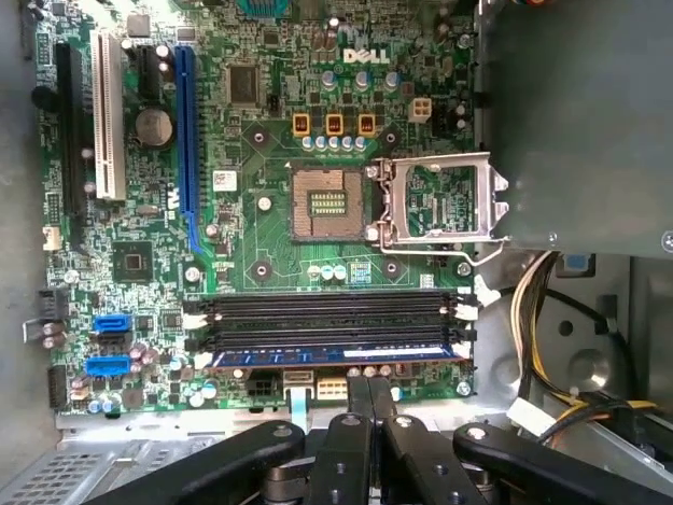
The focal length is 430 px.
(1) Would the ram @ (337, 353) be more than 0.3 m from the camera in this shot?
Solution: no
(2) From where this photo was taken, how far away is the surface at (172, 415)?
Solution: 0.252 m
(3) camera to the open processor socket @ (325, 200) distance pls
Solution: 0.243 m
(4) Which is closer to where the photo was taken from, the surface at (330, 65) or the surface at (419, 440)?
Solution: the surface at (419, 440)
(5) Tell me the distance from the camera to the surface at (580, 289).
Solution: 0.267 m
